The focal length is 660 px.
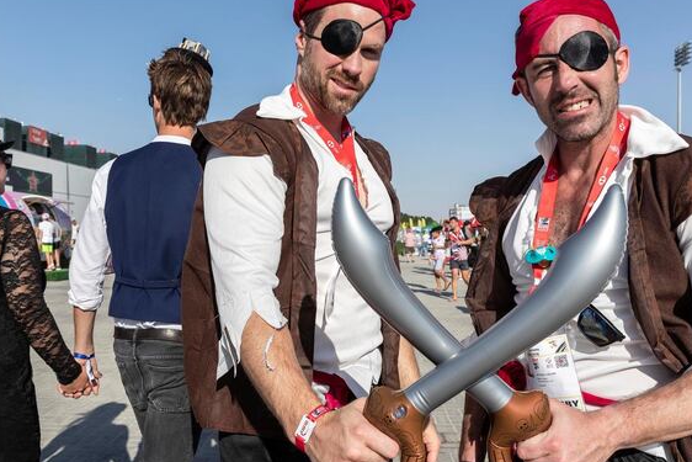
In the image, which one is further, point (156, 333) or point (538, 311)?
point (156, 333)

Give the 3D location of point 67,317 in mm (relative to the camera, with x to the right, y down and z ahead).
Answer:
(-4975, 1537, 11509)

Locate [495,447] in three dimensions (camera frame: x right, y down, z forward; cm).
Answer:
(24, 35, 106)

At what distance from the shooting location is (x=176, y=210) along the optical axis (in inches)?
105

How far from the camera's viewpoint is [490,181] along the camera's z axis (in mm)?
2082

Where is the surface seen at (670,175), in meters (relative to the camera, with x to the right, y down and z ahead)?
(0.69, -0.12, 1.44)

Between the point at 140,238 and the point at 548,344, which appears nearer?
the point at 548,344

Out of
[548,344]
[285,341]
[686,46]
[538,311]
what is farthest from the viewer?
[686,46]

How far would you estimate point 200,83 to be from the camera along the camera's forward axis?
288cm

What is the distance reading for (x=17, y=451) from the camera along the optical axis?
96.7 inches

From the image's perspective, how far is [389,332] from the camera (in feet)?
5.96

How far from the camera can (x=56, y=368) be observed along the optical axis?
2.67m

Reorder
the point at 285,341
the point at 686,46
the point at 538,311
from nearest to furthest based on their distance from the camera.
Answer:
the point at 538,311, the point at 285,341, the point at 686,46

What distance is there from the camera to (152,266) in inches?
106

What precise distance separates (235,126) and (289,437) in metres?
0.70

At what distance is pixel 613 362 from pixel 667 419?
253mm

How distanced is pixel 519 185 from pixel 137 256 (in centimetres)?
158

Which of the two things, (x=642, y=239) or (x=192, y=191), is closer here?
(x=642, y=239)

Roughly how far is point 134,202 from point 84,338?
80 centimetres

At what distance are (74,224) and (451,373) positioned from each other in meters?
28.3

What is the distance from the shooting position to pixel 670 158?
146 cm

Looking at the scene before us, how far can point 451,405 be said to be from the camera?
20.9 ft

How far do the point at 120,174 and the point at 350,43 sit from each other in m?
1.51
